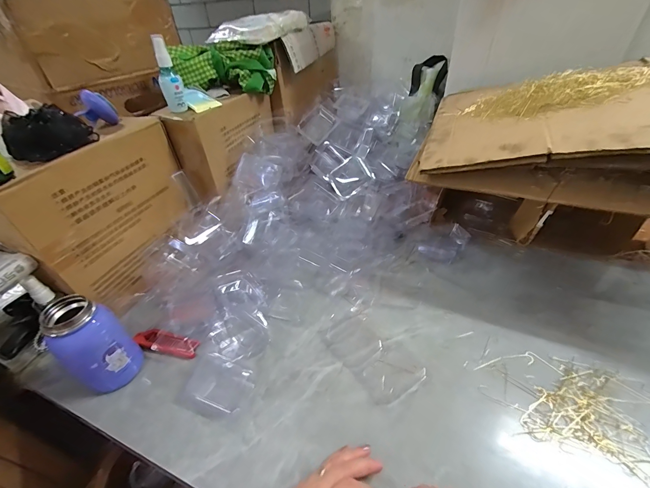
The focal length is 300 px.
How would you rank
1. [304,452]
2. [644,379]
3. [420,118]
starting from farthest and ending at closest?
1. [420,118]
2. [644,379]
3. [304,452]

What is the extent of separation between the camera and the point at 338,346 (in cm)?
47.0

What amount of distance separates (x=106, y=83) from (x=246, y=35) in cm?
33.1

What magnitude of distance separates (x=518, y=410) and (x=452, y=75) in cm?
76.1

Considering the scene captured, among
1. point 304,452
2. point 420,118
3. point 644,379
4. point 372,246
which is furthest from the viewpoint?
point 420,118

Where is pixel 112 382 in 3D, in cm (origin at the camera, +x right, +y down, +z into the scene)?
(-29.9, 19.5, 41.9)

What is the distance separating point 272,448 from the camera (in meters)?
0.367

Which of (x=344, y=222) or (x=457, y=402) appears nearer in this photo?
(x=457, y=402)

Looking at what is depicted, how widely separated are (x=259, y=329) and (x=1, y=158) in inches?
16.24

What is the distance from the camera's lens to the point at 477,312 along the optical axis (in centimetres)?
50.5

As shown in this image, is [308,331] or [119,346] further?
[308,331]

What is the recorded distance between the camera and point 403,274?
0.584m

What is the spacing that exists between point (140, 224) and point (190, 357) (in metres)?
0.264

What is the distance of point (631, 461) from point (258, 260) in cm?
57.7

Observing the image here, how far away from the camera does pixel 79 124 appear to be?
44.2cm

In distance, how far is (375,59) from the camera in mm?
937

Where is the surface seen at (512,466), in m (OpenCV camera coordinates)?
(0.212, 0.252, 0.337)

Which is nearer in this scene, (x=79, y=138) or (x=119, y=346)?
(x=119, y=346)

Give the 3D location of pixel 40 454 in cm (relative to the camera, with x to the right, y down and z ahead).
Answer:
(-52.9, 39.0, 55.2)

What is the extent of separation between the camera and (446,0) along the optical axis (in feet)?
2.525

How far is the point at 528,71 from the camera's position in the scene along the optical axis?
0.736m

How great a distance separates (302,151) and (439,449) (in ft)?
2.021

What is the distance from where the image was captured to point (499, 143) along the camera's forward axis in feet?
1.531
